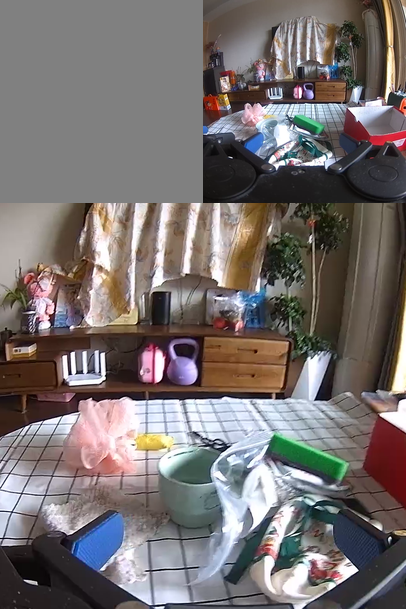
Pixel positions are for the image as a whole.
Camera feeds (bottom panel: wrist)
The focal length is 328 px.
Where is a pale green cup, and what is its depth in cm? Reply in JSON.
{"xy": [188, 487], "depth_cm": 35.5}
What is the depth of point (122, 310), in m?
1.80
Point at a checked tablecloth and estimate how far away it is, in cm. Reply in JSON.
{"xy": [27, 458], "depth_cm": 48.5}
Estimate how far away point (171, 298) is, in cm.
190.7
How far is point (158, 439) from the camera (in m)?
0.56
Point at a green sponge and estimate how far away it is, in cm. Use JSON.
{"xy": [308, 456], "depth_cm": 42.0}
